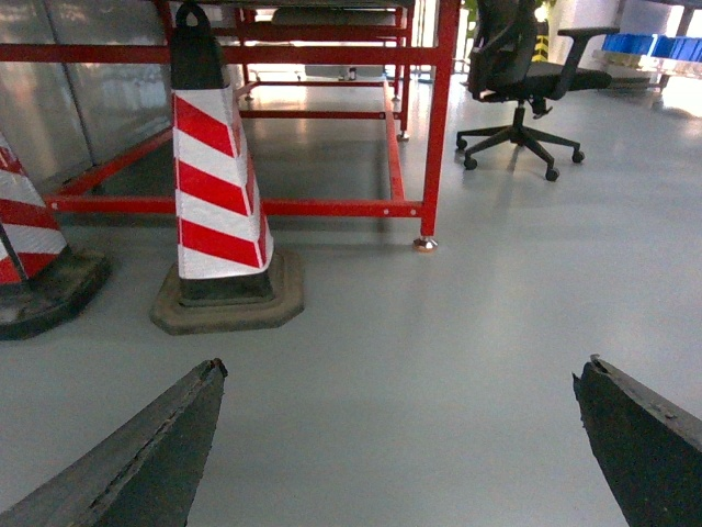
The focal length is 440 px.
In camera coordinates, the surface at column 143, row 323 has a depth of 1.05 m.
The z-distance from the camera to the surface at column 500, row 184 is 1.90 m.
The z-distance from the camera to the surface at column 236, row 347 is 0.98 m.
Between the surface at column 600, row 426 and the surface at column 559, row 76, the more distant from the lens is the surface at column 559, row 76.
